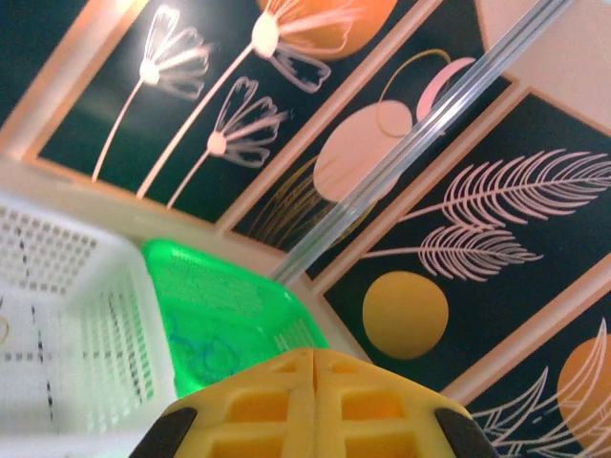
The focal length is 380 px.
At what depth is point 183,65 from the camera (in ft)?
1.55

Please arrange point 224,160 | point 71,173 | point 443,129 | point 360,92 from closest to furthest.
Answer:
1. point 71,173
2. point 224,160
3. point 360,92
4. point 443,129

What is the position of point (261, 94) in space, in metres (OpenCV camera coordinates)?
(-0.064, -0.204, 0.563)

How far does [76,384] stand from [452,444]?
17.33 inches

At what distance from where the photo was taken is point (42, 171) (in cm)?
46.4

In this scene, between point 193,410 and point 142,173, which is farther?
point 142,173

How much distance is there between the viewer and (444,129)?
82.5 centimetres

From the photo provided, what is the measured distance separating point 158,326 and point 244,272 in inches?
11.17

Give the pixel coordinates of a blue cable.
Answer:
(196,348)

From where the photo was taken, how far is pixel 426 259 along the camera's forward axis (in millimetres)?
782

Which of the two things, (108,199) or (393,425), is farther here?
(108,199)

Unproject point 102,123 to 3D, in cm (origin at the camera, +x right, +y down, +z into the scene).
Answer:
(-25.0, -13.4, 46.5)

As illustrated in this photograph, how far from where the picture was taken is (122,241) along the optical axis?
465 millimetres

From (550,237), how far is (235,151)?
22.73 inches

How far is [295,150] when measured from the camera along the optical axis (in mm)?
682

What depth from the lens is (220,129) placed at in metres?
0.57

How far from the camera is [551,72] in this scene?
2.435 feet

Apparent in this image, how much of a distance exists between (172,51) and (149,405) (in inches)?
15.43
